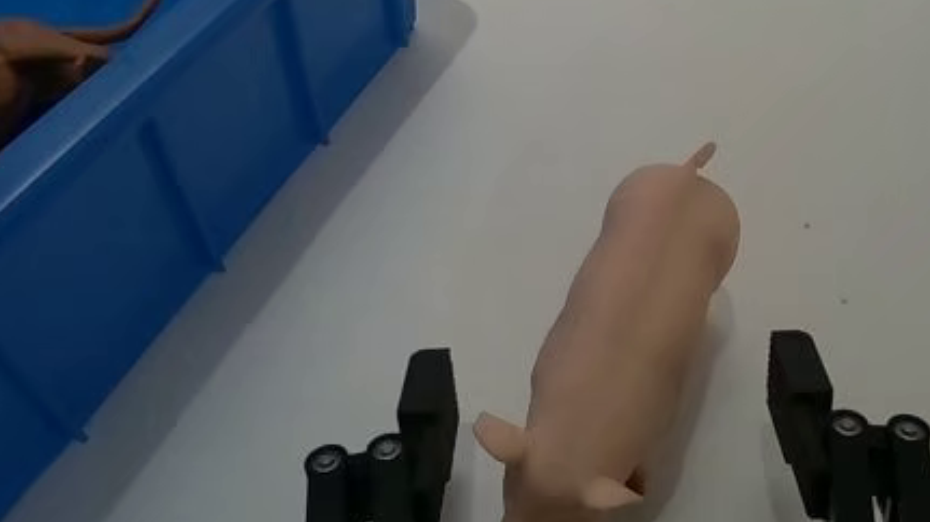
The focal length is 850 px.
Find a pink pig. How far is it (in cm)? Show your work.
Position in the image: (644, 270)
Edges: (554, 323), (683, 401)
Span in the image = sqrt((683 - 554)^2 + (401 - 323)^2) = 151 px
Real span: about 2.8 cm
Depth = focal length * real span / span in the image = 850 * 2.8 / 151 = 15.8 cm
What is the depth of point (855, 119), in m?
0.264
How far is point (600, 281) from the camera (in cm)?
15.9
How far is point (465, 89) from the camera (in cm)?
25.9
